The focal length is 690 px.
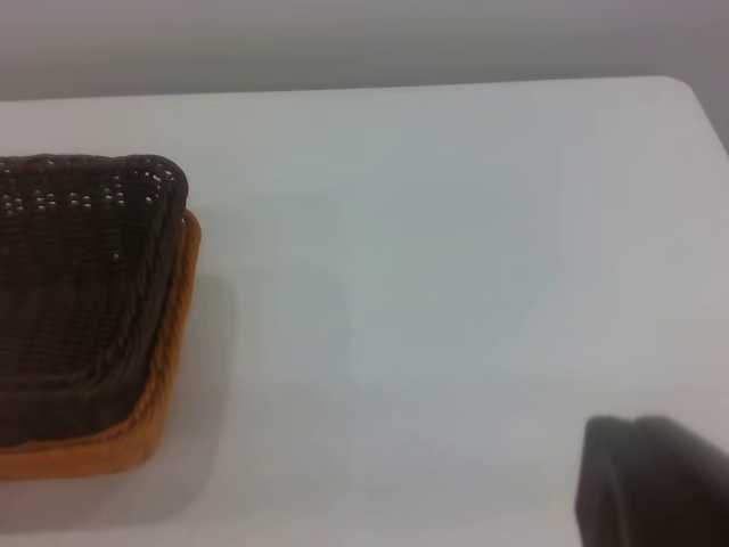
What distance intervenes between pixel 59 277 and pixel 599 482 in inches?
19.19

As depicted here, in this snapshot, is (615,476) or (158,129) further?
(158,129)

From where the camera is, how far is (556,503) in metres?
0.439

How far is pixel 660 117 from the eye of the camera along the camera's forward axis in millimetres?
675

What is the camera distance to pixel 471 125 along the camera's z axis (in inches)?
26.70

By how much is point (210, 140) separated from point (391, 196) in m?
0.189

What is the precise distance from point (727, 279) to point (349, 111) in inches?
14.62

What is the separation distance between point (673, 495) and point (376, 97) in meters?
0.646

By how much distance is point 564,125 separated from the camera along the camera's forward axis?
2.204ft

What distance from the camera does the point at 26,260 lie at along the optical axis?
1.695 ft

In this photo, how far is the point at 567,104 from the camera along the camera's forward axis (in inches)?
27.27

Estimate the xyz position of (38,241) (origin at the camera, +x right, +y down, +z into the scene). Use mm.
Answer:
(-233, -28, 509)

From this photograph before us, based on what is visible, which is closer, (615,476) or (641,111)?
(615,476)

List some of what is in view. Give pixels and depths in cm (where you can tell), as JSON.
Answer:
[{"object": "black basket", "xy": [68, 285], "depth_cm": 52.3}, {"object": "brown basket", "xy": [160, 376]}]

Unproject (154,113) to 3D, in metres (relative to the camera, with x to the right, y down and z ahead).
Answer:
(-0.204, -0.166, 0.698)

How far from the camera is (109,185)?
483 millimetres

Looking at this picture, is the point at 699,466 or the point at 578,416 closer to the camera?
the point at 699,466

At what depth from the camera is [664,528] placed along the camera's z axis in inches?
3.49
